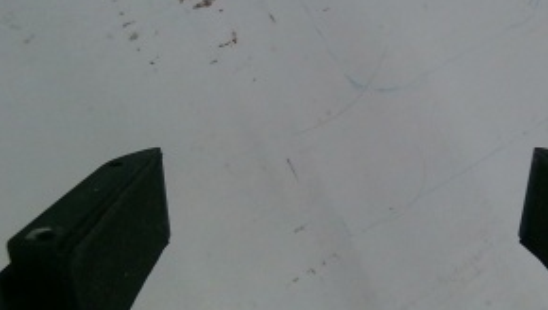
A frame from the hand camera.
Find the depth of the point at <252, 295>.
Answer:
Estimated at 26.4 centimeters.
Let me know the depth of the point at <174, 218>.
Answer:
Somewhere near 27.0 centimeters.
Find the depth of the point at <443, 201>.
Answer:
27.3 centimeters.
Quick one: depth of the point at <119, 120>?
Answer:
Roughly 27.9 centimeters.
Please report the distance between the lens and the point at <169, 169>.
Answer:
The point at <169, 169> sits about 27.4 centimeters away.
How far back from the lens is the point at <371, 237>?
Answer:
It's roughly 26.9 centimeters from the lens.
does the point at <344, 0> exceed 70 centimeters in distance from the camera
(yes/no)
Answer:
No
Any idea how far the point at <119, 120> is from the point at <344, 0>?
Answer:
I'd say 17.7 centimeters.
